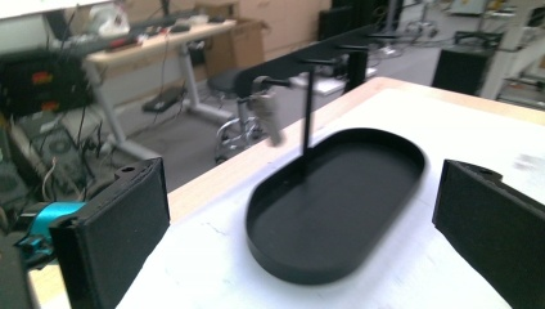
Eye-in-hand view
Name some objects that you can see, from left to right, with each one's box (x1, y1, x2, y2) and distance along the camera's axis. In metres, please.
black box: [0, 49, 93, 117], 1.933 m
wooden desk: [32, 77, 545, 303], 0.432 m
wooden desk: [84, 21, 235, 160], 1.107 m
cardboard box: [204, 18, 265, 76], 2.146 m
black office chair: [207, 68, 264, 164], 1.633 m
black tray: [246, 129, 425, 285], 0.350 m
black box: [432, 46, 494, 95], 1.917 m

